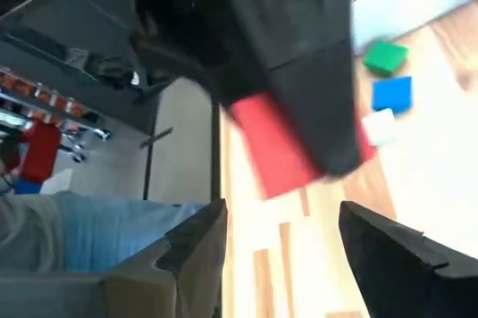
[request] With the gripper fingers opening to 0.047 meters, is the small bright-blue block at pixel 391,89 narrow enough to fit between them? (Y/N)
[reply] Y
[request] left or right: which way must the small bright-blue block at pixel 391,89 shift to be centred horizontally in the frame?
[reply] left
